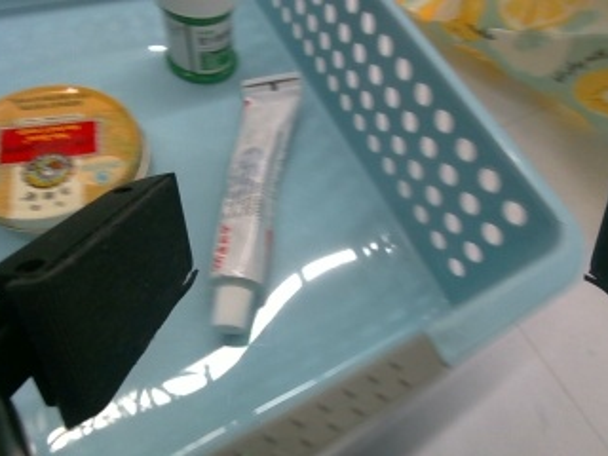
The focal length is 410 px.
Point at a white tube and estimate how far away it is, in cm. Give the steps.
Location: (249, 200)
Opposite edges: (223, 202), (272, 210)
Span in pixels = sqrt((272 - 223)**2 + (210 - 202)**2) = 50 px
True span ~ 2.1 cm
Depth = focal length * true span / span in pixels = 410 * 2.1 / 50 = 17.2 cm
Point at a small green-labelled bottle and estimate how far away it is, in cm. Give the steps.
Location: (196, 42)
Opposite edges: (168, 41), (232, 41)
Span in pixels = 232 - 168 = 64 px
True span ~ 3.2 cm
Depth = focal length * true span / span in pixels = 410 * 3.2 / 64 = 20.5 cm
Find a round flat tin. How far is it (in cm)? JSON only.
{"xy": [44, 154], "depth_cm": 16.9}
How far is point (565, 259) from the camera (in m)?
0.122
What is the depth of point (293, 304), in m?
0.183
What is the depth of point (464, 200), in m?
0.164
